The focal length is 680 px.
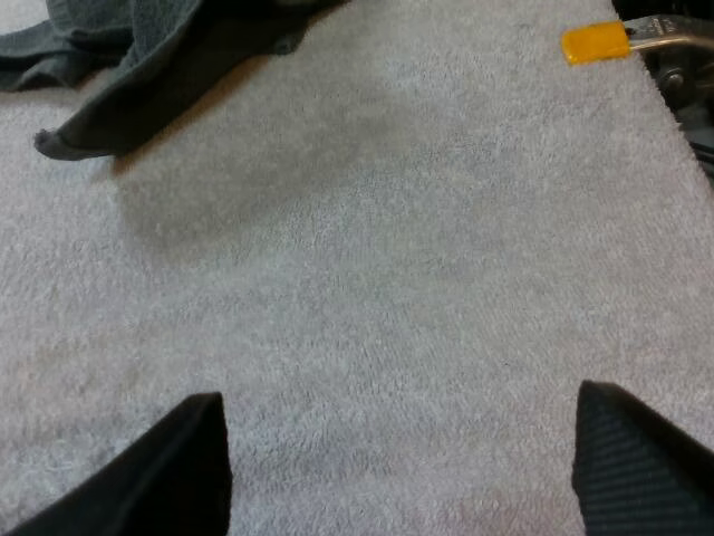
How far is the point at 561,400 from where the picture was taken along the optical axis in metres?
0.256

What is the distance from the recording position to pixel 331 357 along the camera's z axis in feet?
0.924

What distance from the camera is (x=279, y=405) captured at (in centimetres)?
27.4

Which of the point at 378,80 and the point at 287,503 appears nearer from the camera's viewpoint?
the point at 287,503

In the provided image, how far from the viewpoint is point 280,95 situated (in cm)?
37.2

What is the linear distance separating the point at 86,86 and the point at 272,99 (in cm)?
12.4

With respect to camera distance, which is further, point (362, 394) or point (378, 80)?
point (378, 80)

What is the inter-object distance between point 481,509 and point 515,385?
4.9 cm

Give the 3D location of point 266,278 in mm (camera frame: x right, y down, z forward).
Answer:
(-45, 0, 310)

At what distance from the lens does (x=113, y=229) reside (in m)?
0.342

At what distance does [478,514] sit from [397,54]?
0.246m

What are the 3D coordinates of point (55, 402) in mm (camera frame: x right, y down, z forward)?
(-132, 53, 292)

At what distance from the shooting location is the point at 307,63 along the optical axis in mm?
381

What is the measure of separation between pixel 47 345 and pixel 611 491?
0.907 ft

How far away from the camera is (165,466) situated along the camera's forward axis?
0.089 metres

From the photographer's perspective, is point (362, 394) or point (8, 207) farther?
point (8, 207)

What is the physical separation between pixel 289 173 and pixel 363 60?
83mm

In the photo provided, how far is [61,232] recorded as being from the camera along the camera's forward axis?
1.140 ft

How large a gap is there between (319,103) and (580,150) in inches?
5.39

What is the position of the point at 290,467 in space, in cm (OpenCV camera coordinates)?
(-2.8, 7.2, 26.0)

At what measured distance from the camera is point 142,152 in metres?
0.368
